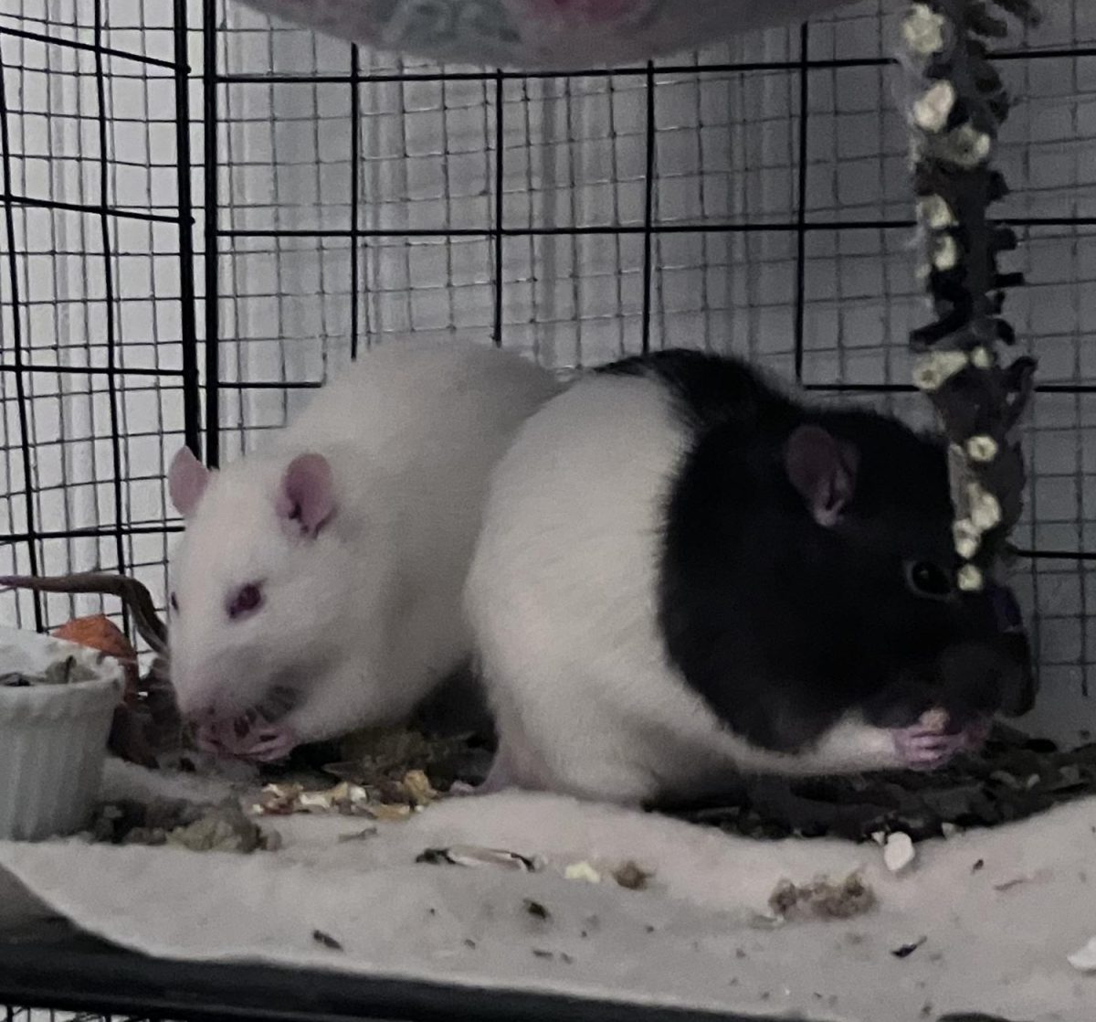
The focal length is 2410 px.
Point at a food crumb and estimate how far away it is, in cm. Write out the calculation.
Pixel: (823, 899)
Edges: (768, 900), (875, 896)
Apparent size = sqrt((875 - 768)**2 + (900 - 896)**2) = 107 px
Physical size ~ 2.3 cm
Distance = focal length * physical size / apparent size = 2410 * 2.3 / 107 = 51.8 cm
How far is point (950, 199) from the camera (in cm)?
43.6
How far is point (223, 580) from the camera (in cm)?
65.7
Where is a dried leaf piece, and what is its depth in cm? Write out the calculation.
Pixel: (478, 857)
Edges: (418, 856), (539, 863)
Apparent size = sqrt((539 - 418)**2 + (863 - 856)**2) = 121 px
Physical size ~ 2.8 cm
Distance = focal length * physical size / apparent size = 2410 * 2.8 / 121 = 55.8 cm
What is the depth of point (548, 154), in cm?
82.2
